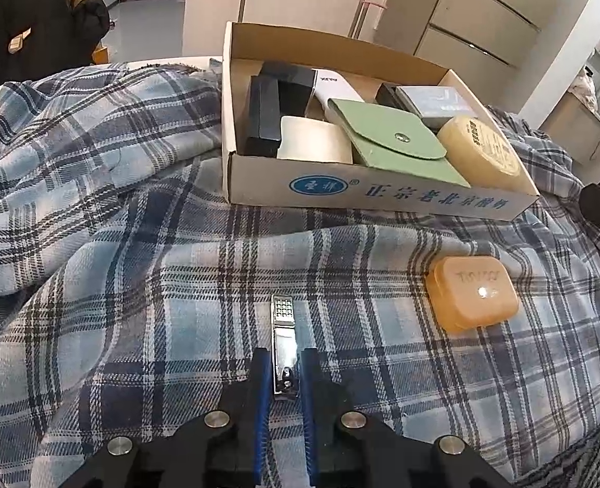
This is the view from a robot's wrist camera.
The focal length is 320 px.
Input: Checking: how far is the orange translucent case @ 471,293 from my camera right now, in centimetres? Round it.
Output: around 16 centimetres
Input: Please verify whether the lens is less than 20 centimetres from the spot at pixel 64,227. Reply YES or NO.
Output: YES
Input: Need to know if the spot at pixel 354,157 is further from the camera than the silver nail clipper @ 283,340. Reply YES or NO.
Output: YES
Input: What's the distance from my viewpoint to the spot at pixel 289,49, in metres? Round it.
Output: around 0.26 metres
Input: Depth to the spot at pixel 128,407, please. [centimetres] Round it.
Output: around 9 centimetres
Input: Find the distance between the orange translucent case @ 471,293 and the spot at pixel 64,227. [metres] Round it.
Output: around 0.21 metres
